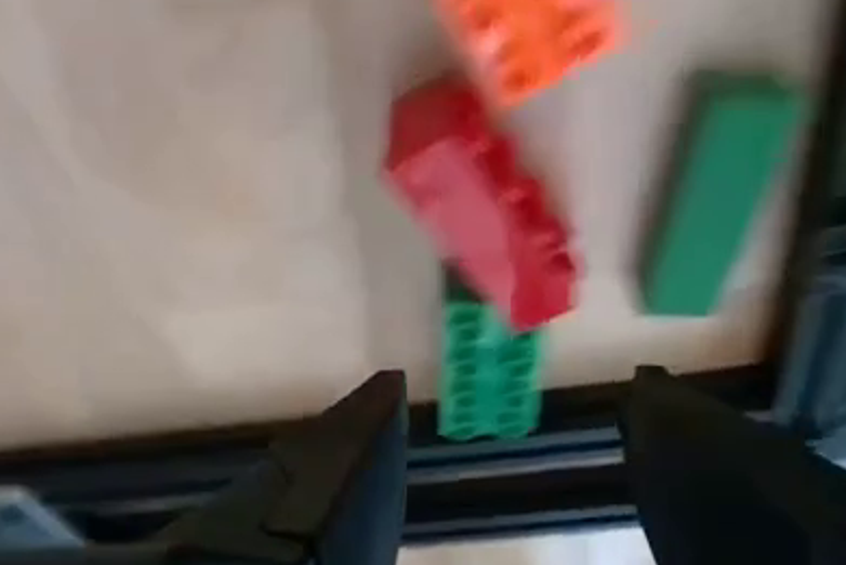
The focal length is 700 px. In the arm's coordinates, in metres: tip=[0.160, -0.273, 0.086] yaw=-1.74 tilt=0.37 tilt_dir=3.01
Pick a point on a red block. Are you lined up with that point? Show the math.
Red block: pixel (481, 226)
Where the gripper would land: (483, 152)
Gap right in the image ≈ 0.000 m
Gap up in the image ≈ -0.018 m
Image right, in the arm's axes = (cos(yaw), sin(yaw)) = (cos(-1.74), sin(-1.74)) = (-0.168, -0.986)
Image up, in the arm's axes = (-sin(yaw), cos(yaw)) = (0.986, -0.168)
Move = gap right × image right + gap up × image up = 0.000 × (-0.168, -0.986) + (-0.018) × (0.986, -0.168) = (-0.018, 0.003) m
New position = tip + move = (0.160, -0.273) + (-0.018, 0.003) = (0.142, -0.270) m
Distance to move = √((-0.018)² + 0.003²) = 0.018 m
Lined up (within 0.02 m)? 0.018 < 0.02, so yes
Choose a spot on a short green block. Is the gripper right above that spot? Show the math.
Short green block: pixel (487, 366)
Where the gripper would land: (483, 152)
Gap right in the image ≈ 0.005 m
Gap up in the image ≈ -0.084 m
Image right, in the arm's axes = (cos(yaw), sin(yaw)) = (cos(-1.74), sin(-1.74)) = (-0.168, -0.986)
Image up, in the arm's axes = (-sin(yaw), cos(yaw)) = (0.986, -0.168)
Move = gap right × image right + gap up × image up = 0.005 × (-0.168, -0.986) + (-0.084) × (0.986, -0.168) = (-0.084, 0.009) m
New position = tip + move = (0.160, -0.273) + (-0.084, 0.009) = (0.076, -0.264) m
Distance to move = √((-0.084)² + 0.009²) = 0.084 m
Lined up (within 0.02 m)? 0.084 ≥ 0.02, so no
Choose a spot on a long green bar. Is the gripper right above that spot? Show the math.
Long green bar: pixel (710, 191)
Where the gripper would land: (483, 152)
Gap right in the image ≈ 0.061 m
Gap up in the image ≈ -0.019 m
Image right, in the arm's axes = (cos(yaw), sin(yaw)) = (cos(-1.74), sin(-1.74)) = (-0.168, -0.986)
Image up, in the arm's axes = (-sin(yaw), cos(yaw)) = (0.986, -0.168)
Move = gap right × image right + gap up × image up = 0.061 × (-0.168, -0.986) + (-0.019) × (0.986, -0.168) = (-0.029, -0.057) m
New position = tip + move = (0.160, -0.273) + (-0.029, -0.057) = (0.131, -0.330) m
Distance to move = √((-0.029)² + (-0.057)²) = 0.064 m
Lined up (within 0.02 m)? 0.064 ≥ 0.02, so no
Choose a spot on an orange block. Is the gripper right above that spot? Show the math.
Orange block: pixel (531, 5)
Where the gripper would land: (483, 152)
Gap right in the image ≈ 0.009 m
Gap up in the image ≈ 0.032 m
Image right, in the arm's axes = (cos(yaw), sin(yaw)) = (cos(-1.74), sin(-1.74)) = (-0.168, -0.986)
Image up, in the arm's axes = (-sin(yaw), cos(yaw)) = (0.986, -0.168)
Move = gap right × image right + gap up × image up = 0.009 × (-0.168, -0.986) + 0.032 × (0.986, -0.168) = (0.030, -0.014) m
New position = tip + move = (0.160, -0.273) + (0.030, -0.014) = (0.190, -0.287) m
Distance to move = √(0.030² + (-0.014)²) = 0.033 m
Lined up (within 0.02 m)? 0.033 ≥ 0.02, so no
